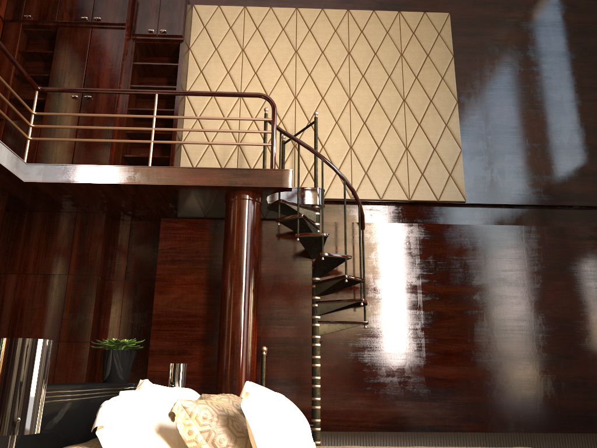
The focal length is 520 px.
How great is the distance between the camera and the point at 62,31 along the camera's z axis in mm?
5341

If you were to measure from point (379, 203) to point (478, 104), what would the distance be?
5.39 feet

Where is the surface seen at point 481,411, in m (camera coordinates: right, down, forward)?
(1.52, 1.56, 4.30)

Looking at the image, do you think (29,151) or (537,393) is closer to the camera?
(537,393)

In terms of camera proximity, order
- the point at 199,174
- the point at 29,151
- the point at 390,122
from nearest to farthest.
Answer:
the point at 199,174 < the point at 29,151 < the point at 390,122

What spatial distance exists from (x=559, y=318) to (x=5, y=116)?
4.89m

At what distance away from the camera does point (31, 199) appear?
4630mm

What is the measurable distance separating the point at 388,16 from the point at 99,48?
3.24 meters

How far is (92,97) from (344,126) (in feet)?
8.53

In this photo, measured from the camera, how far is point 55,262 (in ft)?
15.9

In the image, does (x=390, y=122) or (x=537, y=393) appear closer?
(x=537, y=393)

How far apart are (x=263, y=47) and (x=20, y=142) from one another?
2.73 metres

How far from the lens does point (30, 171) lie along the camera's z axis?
425 centimetres

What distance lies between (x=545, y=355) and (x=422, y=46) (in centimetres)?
358

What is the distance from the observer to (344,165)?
18.0 ft

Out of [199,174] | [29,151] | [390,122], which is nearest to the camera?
[199,174]

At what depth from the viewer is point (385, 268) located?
4.62m

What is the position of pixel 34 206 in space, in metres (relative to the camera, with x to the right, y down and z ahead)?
(-2.47, -0.16, 4.84)

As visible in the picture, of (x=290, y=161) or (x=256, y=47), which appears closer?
(x=290, y=161)

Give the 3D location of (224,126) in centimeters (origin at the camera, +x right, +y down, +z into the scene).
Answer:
(-80, -105, 558)

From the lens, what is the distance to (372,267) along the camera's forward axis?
15.1ft

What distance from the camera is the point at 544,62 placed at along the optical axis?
5983 millimetres

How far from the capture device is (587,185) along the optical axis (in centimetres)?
556
